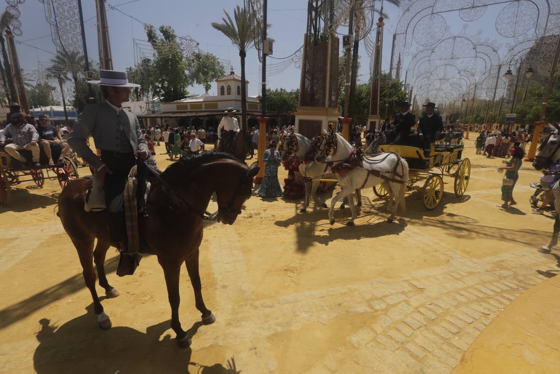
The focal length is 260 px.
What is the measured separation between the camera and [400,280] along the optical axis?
13.6 ft

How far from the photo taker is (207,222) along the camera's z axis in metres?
6.37

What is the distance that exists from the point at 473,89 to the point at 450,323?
46.7 meters

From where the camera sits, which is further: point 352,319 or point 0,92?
point 0,92

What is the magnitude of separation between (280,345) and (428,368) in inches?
59.7

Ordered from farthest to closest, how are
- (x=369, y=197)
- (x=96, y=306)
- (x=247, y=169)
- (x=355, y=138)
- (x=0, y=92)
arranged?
(x=0, y=92)
(x=355, y=138)
(x=369, y=197)
(x=96, y=306)
(x=247, y=169)

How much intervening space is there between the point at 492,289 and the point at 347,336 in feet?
8.71

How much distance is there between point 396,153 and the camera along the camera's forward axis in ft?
22.5

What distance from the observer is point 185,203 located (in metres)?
2.60

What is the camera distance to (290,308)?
136 inches

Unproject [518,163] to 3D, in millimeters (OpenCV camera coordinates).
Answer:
(7198, -694, 7867)

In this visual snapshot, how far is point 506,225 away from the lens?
663cm

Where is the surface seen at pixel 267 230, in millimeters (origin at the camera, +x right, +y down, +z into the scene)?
(-292, 1012, 6031)

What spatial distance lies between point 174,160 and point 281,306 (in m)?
14.3

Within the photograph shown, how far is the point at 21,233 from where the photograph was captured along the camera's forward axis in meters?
5.63

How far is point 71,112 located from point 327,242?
5446 centimetres

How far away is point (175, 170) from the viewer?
2691 mm

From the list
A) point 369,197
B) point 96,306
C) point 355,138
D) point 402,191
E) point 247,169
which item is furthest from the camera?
point 355,138

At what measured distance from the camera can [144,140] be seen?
2910 mm

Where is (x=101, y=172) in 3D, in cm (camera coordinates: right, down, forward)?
(-174, -14, 254)

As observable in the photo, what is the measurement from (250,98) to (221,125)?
2419cm

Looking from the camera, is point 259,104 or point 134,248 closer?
point 134,248

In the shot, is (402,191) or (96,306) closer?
(96,306)
